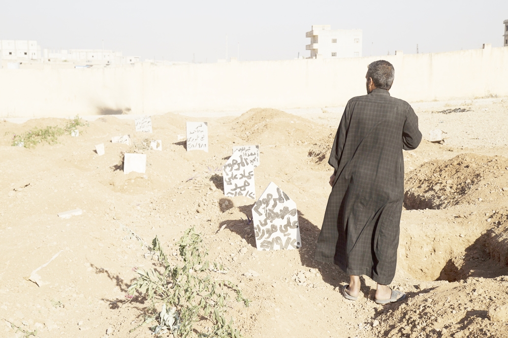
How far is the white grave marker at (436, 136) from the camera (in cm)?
987.5
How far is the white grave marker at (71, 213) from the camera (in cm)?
512.1
